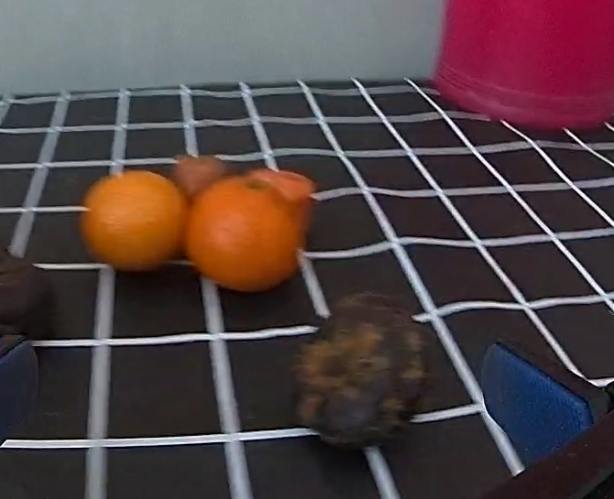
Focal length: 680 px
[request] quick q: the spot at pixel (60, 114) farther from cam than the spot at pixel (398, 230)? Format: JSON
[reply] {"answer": true}
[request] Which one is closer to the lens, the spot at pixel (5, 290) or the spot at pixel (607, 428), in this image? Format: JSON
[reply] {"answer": "spot at pixel (607, 428)"}
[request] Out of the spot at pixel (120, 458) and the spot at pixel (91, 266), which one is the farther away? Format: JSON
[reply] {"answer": "spot at pixel (91, 266)"}
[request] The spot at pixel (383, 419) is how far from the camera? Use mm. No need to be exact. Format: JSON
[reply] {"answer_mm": 180}
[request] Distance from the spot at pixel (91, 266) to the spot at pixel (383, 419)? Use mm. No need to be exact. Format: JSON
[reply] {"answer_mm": 138}
